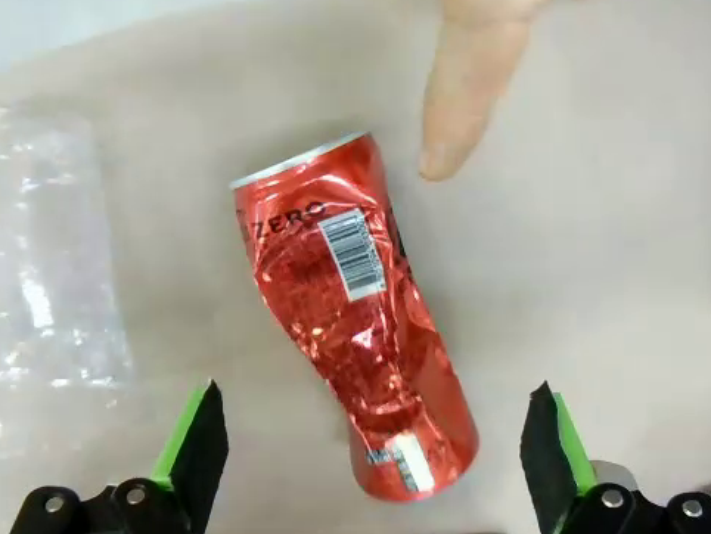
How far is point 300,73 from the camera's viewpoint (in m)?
0.192

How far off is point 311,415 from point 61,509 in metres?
0.142

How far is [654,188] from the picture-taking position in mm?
204

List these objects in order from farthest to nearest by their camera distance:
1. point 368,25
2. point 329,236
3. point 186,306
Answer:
1. point 186,306
2. point 368,25
3. point 329,236

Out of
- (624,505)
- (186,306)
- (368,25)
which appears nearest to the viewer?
(624,505)

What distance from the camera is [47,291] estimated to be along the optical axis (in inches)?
8.11

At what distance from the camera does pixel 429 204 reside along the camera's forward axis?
0.203 metres

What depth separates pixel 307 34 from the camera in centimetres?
18.9

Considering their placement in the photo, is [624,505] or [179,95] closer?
[624,505]

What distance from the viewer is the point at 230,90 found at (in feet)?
0.632

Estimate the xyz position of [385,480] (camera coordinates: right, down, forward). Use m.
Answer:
(0.010, 0.071, 0.170)

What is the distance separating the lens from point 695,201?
20.6cm

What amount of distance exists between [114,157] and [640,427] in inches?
10.53

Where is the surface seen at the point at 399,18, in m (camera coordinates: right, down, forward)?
(0.017, -0.094, 0.188)

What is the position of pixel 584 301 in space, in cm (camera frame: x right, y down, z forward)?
(9.8, 1.5, 21.3)

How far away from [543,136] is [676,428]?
0.536 ft

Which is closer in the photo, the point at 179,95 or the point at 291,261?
the point at 291,261

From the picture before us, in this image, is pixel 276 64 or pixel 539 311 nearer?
pixel 276 64

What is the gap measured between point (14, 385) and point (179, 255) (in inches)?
4.41

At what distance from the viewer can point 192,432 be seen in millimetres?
116

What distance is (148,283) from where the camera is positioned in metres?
0.207

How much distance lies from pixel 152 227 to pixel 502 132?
14.2 cm

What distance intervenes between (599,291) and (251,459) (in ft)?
0.553
